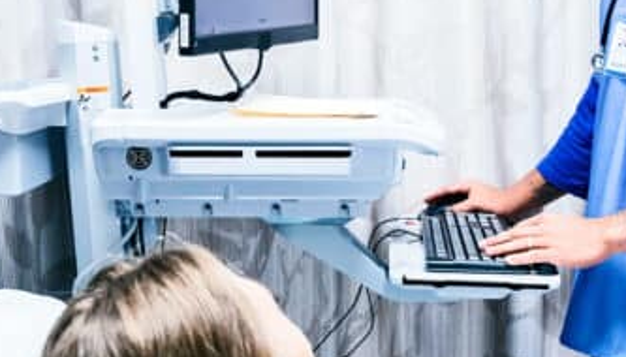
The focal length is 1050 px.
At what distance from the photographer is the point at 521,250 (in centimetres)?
140

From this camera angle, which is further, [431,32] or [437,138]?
[431,32]

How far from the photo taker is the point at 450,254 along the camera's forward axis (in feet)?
4.63

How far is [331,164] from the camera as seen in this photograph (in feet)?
4.86

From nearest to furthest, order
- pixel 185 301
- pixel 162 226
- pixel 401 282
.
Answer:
pixel 185 301 → pixel 401 282 → pixel 162 226

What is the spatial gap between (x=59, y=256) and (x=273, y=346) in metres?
1.23

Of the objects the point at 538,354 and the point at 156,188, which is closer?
the point at 156,188

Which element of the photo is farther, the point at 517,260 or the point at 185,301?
the point at 517,260

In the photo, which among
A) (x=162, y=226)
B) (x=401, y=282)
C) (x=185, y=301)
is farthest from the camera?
(x=162, y=226)

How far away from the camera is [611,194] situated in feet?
5.04

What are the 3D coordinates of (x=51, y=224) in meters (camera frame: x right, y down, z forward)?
(-0.47, 0.08, 2.01)

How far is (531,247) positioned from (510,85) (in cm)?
74

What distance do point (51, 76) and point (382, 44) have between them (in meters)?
0.62

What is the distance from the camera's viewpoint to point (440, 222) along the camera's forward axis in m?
1.58

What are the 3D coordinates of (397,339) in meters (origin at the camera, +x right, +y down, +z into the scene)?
(0.17, 0.33, 2.15)

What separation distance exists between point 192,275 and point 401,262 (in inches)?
23.5

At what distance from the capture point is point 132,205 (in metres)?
1.58

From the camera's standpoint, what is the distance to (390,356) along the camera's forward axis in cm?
216

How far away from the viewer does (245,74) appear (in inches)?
80.6

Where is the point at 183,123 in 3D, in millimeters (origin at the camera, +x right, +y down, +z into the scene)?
(-173, -76, 1459)

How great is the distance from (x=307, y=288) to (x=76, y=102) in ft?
2.31

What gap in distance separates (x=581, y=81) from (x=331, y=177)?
0.82 meters

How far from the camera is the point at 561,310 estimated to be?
215cm
